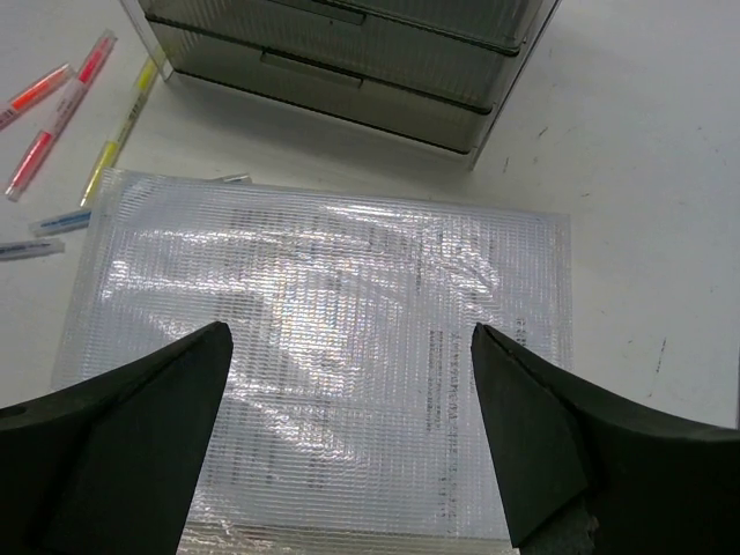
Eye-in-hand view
### Looking at this photo, what's the depth of point column 540, row 96?
0.36 m

### Find the depth of point column 193, row 44.
0.31 m

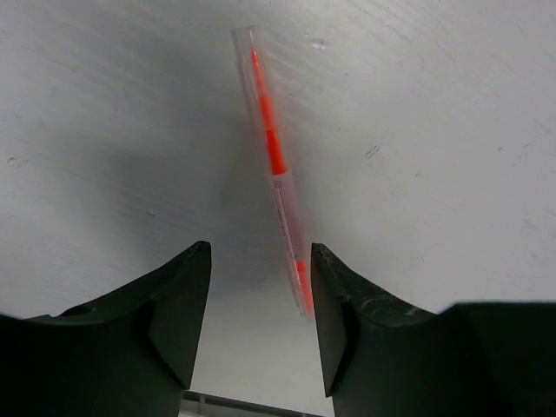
### Looking at this photo, what's the depth of point column 294, row 333?
0.21 m

### Find the depth of point column 367, row 81.
0.13 m

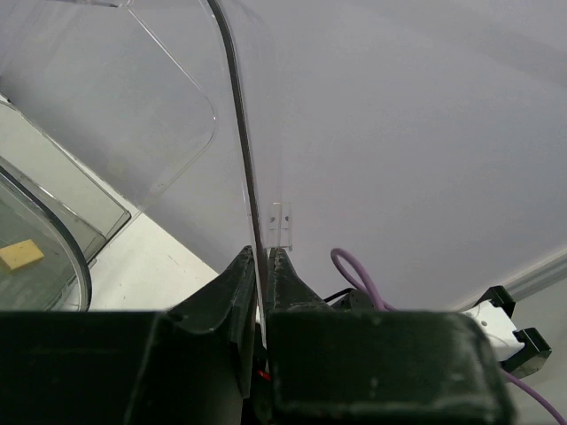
### Looking at this photo, what's the depth of point column 135, row 65?
0.59 m

### Find the depth of point column 423, row 68.
0.56 m

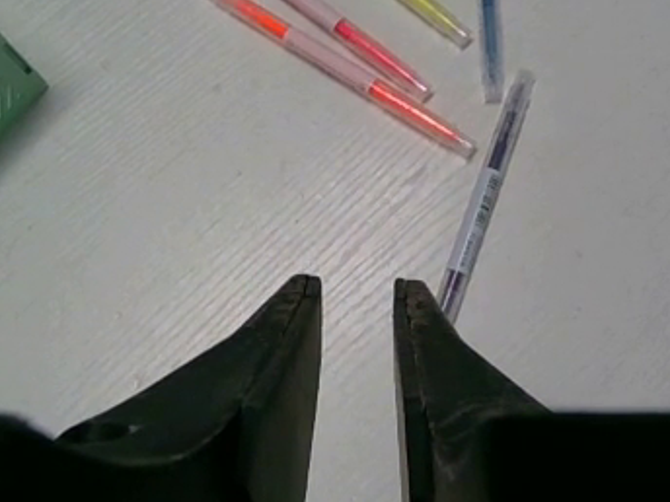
### Looking at this photo, what's the depth of point column 199, row 39?
0.36 m

### Find the depth of point column 505, row 119.
0.34 m

